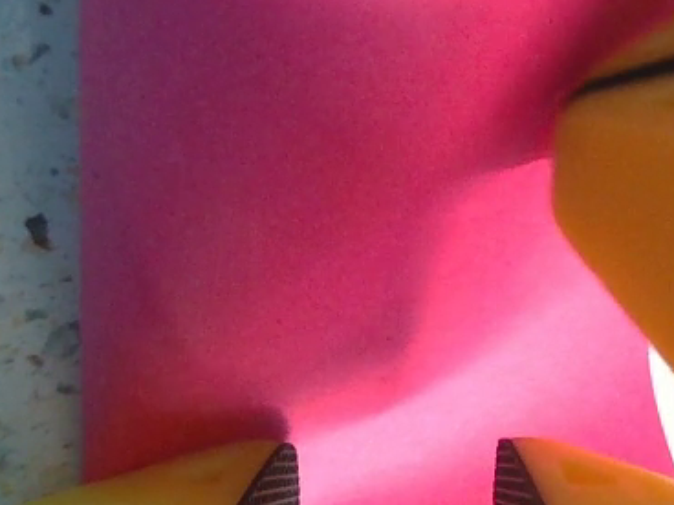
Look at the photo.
**Pixel [55, 487] — depth (cm)? Tell me briefly.**
The estimated depth of pixel [55, 487] from the camera is 7.9 cm.

**How far does the camera sit from pixel [127, 35] (cm)? Tell me briefly.**
The camera is separated from pixel [127, 35] by 6.2 cm.

**What is the distance between the camera and pixel [158, 214] (cm)? Tell me briefly.**
Along the camera's viewing axis, pixel [158, 214] is 7.0 cm out.

**Does the gap between the lens and pixel [535, 485] exceed 10 cm?**
no

